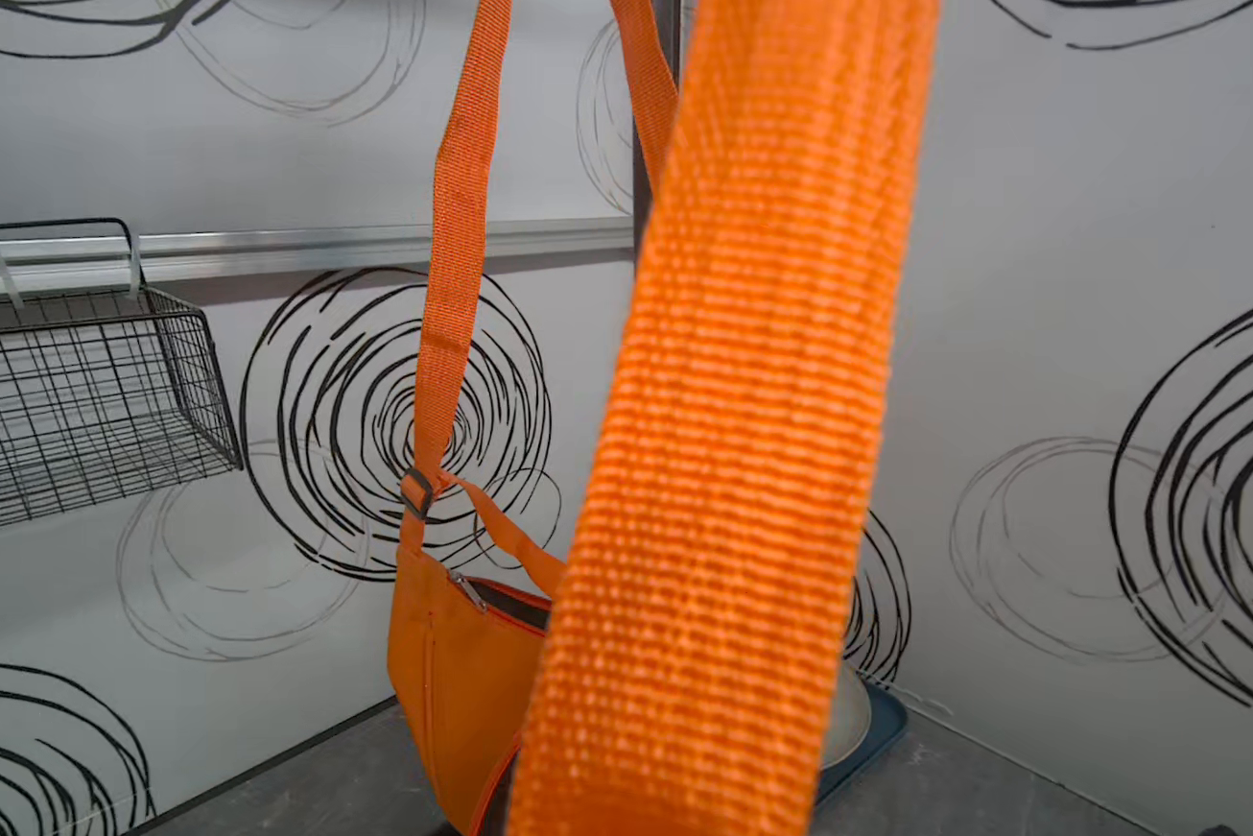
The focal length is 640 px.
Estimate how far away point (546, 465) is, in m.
0.780
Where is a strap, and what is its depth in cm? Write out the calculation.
Pixel: (747, 345)
Opposite edges: (591, 475), (860, 525)
Size in the image = sqrt((860 - 591)**2 + (525 - 475)**2) = 274 px
Actual size ~ 2.7 cm
Distance = focal length * actual size / size in the image = 640 * 2.7 / 274 = 6.3 cm
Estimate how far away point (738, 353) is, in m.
0.063
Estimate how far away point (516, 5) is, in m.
0.601
